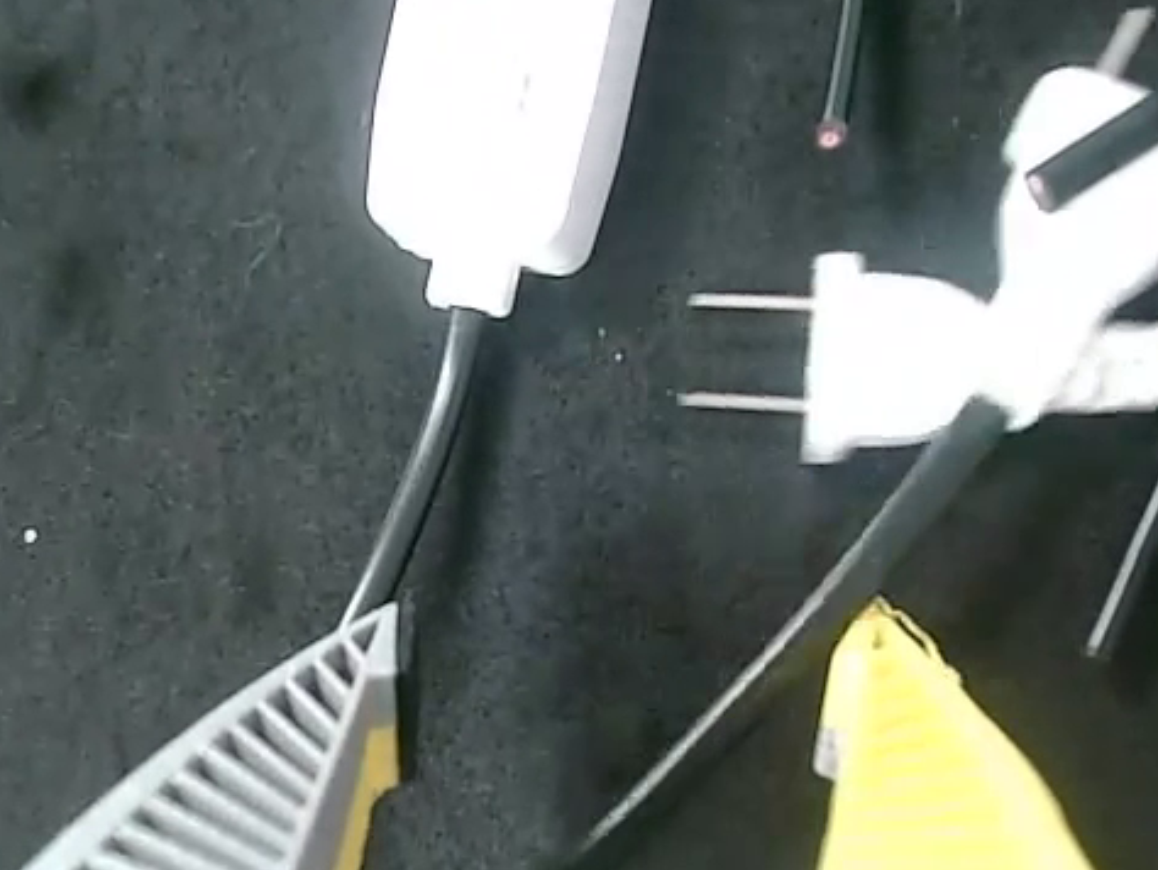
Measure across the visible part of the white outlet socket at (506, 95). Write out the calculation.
Actual size ≈ 3.3 cm
Opposite edges: (382, 70), (626, 120)
Apparent size = √((626 - 382)² + (120 - 70)²) = 249 px
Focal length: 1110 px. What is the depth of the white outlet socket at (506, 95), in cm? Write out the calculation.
Distance from the camera = focal length × actual size / apparent size = 1110 × 3.3 / 249 = 14.7 cm
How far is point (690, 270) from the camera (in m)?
0.148
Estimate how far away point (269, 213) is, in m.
0.171
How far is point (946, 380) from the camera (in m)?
0.127
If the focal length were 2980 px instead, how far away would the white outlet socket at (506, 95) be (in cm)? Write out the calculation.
Distance from the camera = focal length × actual size / apparent size = 2980 × 3.3 / 249 = 39.5 cm
